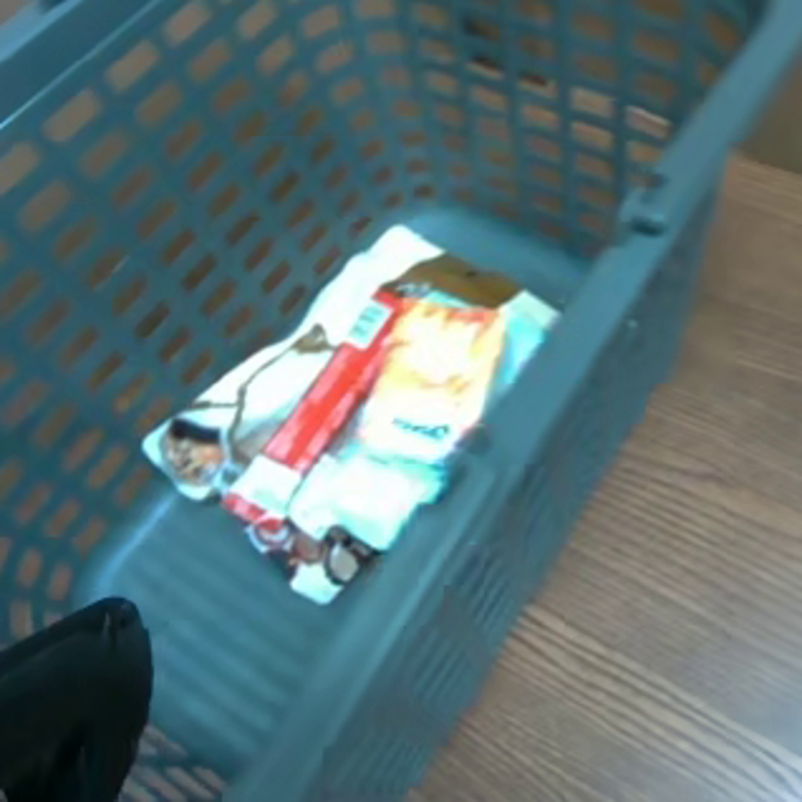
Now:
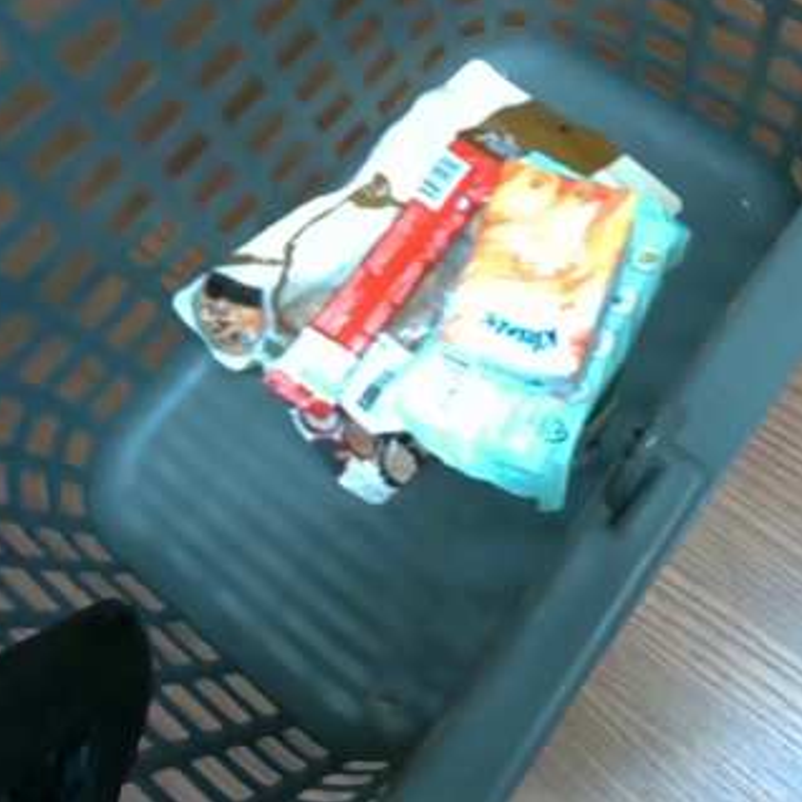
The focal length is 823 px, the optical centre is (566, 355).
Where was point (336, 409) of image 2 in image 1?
[286, 523]
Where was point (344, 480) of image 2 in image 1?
[295, 584]
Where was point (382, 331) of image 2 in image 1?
[323, 453]
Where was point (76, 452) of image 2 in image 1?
[58, 583]
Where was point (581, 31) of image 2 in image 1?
[478, 196]
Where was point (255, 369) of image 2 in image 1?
[215, 497]
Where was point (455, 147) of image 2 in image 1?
[378, 297]
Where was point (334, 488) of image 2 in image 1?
[286, 593]
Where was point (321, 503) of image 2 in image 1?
[275, 608]
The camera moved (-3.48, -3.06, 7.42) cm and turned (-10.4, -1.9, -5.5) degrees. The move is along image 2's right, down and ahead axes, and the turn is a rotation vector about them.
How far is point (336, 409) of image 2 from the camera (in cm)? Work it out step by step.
Match in image 1: (286, 523)
Lens distortion: small
With the camera's turn undone = (286, 523) rotated by (10.4, 1.9, 5.5) degrees = (313, 345)
Shift in y = 345 - 409 = -64 px
Pixels from centre = 345 - 355 = -10 px
Depth = (focal length * move down - pixels from centre * move ahead) / shift = (823 * (-3.06) - (-10) * 7.42) / (-64) = (-2518.38 - (-74.2)) / (-64) = -2444.18 / (-64) = 38.2 cm
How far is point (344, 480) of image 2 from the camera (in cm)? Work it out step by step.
Match in image 1: (295, 584)
Lens distortion: small
With the camera's turn undone = (295, 584) rotated by (10.4, 1.9, 5.5) degrees = (320, 404)
Shift in y = 404 - 480 = -76 px
Pixels from centre = 404 - 355 = 49 px
Depth = (focal length * move down - pixels from centre * move ahead) / shift = (823 * (-3.06) - 49 * 7.42) / (-76) = (-2518.38 - 363.58) / (-76) = -2881.96 / (-76) = 37.9 cm
